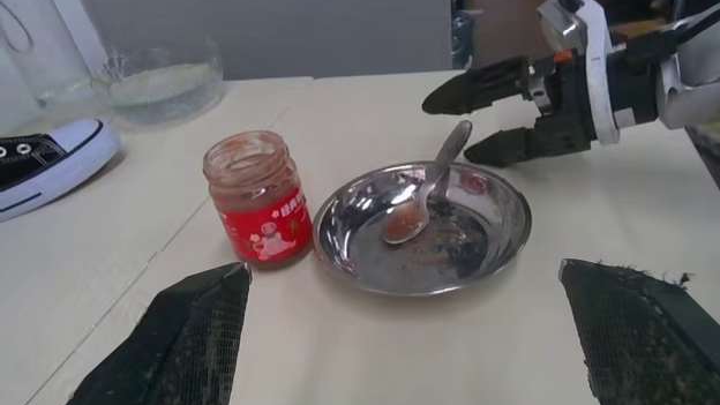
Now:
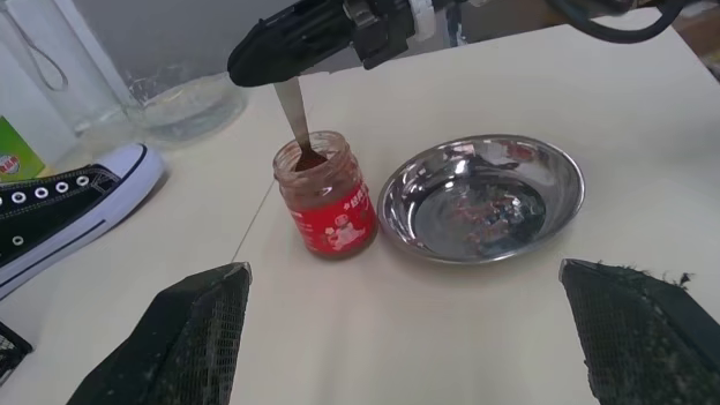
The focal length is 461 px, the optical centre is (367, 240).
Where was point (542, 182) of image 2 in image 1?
[490, 218]
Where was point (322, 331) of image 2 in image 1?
hidden
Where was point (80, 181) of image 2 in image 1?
[20, 149]
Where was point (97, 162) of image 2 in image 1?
[47, 132]
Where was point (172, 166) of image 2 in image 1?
[129, 148]
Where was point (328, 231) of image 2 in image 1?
[253, 238]
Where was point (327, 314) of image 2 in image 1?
hidden
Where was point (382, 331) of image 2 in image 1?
[289, 355]
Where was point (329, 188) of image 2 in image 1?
[260, 192]
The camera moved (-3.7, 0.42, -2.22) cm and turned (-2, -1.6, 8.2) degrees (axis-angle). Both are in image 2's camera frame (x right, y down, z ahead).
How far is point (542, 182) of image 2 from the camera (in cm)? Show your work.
Same point in image 1: (490, 218)
Lens distortion: small
Without the rotation = (490, 218) rotated by (2, 1.6, -8.2) degrees = (499, 183)
Disparity in x = 499 - 542 = -43 px
Pixels from centre = 499 - 367 = 132 px
Depth = (focal length * move right - pixels from centre * move ahead) / disparity = (461 * (-3.7) - 132 * (-2.22)) / (-43) = (-1705.7 - (-293.04)) / (-43) = -1412.66 / (-43) = 32.9 cm
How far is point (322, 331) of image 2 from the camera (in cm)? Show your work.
Same point in image 1: hidden, so can't triangulate
Depth ≈ 29.8 cm
